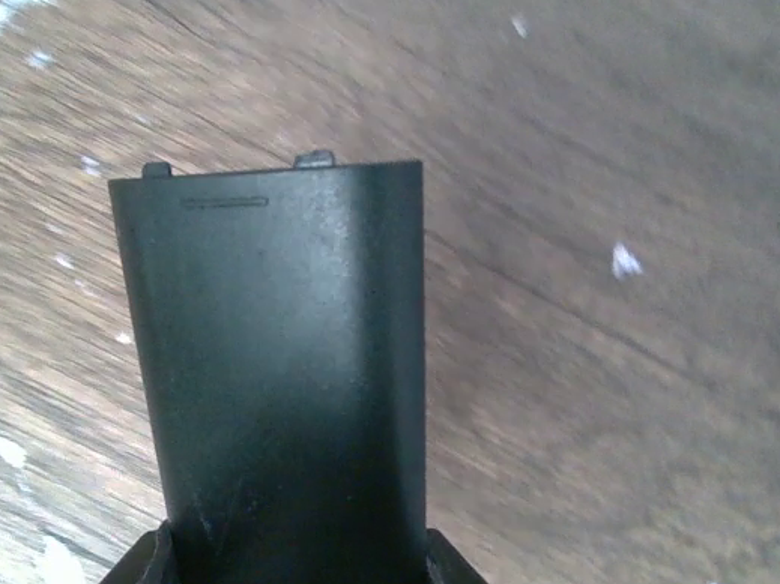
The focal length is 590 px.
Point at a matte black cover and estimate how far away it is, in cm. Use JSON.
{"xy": [274, 282], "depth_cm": 7.2}
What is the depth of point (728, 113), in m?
0.15
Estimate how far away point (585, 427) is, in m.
0.15
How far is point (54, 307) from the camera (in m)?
0.15
